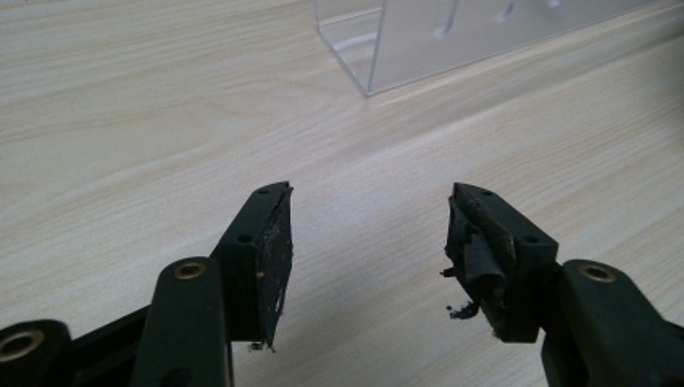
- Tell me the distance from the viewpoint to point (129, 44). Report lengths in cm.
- 20.0 centimeters
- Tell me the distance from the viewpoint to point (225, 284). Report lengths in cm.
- 7.1 centimeters
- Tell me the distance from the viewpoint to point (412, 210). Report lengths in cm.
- 15.9 centimeters
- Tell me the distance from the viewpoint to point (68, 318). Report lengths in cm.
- 12.6 centimeters
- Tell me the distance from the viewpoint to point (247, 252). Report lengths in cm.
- 7.0 centimeters
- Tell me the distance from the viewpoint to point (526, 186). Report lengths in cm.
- 17.0 centimeters
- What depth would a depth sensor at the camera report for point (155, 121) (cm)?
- 17.4 centimeters
